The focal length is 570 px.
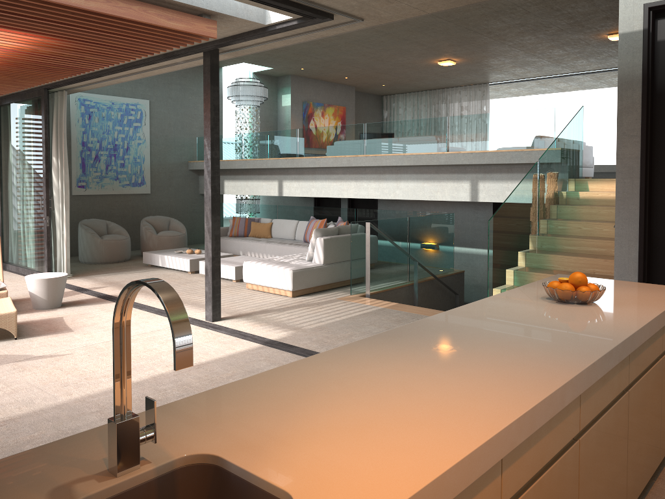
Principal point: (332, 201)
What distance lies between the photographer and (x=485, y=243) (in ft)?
34.8

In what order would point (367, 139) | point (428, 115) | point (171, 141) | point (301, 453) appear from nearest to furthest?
1. point (301, 453)
2. point (367, 139)
3. point (171, 141)
4. point (428, 115)

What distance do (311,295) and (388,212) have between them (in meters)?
3.42

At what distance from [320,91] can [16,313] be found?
1154 centimetres

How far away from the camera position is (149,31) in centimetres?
470

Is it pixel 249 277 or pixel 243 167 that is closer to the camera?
pixel 249 277

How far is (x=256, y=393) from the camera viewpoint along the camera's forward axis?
5.70 feet

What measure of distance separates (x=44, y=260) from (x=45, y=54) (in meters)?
4.23

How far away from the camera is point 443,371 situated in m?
1.93

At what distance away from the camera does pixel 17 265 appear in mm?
9534

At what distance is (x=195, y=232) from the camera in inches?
537

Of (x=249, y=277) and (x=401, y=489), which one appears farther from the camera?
(x=249, y=277)

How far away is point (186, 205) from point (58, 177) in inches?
174

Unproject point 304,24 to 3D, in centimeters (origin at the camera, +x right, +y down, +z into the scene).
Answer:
(-24, -155, 503)

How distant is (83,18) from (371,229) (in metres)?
4.68

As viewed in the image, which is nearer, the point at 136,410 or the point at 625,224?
the point at 136,410

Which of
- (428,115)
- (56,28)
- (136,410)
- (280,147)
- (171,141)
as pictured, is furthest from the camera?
(428,115)

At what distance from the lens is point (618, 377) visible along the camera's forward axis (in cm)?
233

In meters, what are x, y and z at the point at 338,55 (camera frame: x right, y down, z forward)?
(0.12, -3.25, 12.79)

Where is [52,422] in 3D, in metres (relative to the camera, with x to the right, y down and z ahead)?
(-1.81, 1.43, 3.71)

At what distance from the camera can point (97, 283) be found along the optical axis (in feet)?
28.0

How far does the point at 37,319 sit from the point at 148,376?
2.62 m

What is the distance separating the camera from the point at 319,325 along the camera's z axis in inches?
240
